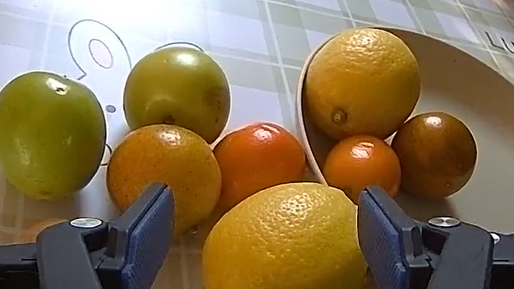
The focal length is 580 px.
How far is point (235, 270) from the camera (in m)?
0.17
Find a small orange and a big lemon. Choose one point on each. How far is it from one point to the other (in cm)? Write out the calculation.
Small orange: at (362, 161), depth ≈ 23.8 cm
Big lemon: at (281, 261), depth ≈ 16.8 cm
Offset across the image ≈ 4.1 cm
Depth offset = 23.8 − 16.8 = 7.0 cm
Straight-line distance = √(offset across the image² + depth offset²) = √(4.1² + 7.0²) = 8.1 cm
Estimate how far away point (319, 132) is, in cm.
26.8
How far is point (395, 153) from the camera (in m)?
0.25
